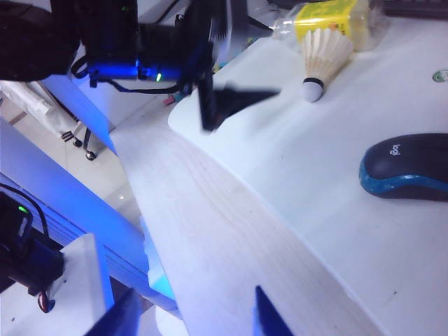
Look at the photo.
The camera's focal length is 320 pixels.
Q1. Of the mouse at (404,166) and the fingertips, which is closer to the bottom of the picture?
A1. The fingertips are nearer the bottom of the picture than the mouse at (404,166).

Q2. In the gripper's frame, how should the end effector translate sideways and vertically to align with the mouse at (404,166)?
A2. It's 14.5cm right and 5.0cm down.

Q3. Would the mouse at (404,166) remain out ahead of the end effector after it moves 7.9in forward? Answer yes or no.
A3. No

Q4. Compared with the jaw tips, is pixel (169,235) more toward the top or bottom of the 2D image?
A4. Pixel (169,235) is closer to the top edge than the jaw tips.

